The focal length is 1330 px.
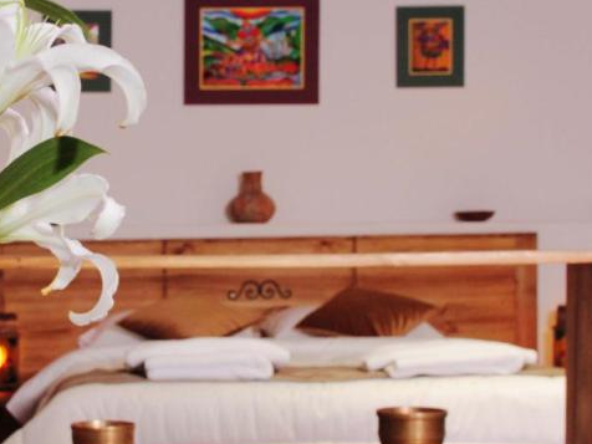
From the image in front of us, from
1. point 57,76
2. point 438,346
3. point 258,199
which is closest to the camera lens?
point 57,76

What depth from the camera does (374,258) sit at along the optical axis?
6.30 ft

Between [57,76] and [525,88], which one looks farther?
[525,88]

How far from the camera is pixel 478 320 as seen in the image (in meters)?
6.29

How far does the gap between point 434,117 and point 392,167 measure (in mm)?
313

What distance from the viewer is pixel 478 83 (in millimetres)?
6457

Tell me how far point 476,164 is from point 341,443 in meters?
2.79

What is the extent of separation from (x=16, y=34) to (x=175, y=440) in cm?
313

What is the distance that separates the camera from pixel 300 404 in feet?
12.9

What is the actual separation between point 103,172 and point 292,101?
99 centimetres

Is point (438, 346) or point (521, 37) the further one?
point (521, 37)

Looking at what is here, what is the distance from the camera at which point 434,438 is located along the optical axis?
2126 millimetres

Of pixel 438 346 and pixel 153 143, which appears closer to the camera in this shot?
pixel 438 346

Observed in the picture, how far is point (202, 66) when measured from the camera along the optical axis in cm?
633

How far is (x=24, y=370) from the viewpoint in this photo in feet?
19.9

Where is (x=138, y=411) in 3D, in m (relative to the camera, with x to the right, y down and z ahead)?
(-0.46, 0.56, 3.91)

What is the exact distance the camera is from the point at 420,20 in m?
6.44

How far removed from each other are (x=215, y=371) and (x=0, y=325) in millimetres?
2041

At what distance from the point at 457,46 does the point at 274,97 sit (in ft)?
2.99

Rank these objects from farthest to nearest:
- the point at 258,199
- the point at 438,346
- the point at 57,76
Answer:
1. the point at 258,199
2. the point at 438,346
3. the point at 57,76

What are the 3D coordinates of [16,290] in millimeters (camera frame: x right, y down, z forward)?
(-1289, 317, 6061)

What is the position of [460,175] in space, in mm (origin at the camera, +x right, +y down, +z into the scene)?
(785, -220, 6434)

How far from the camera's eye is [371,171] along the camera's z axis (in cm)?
640
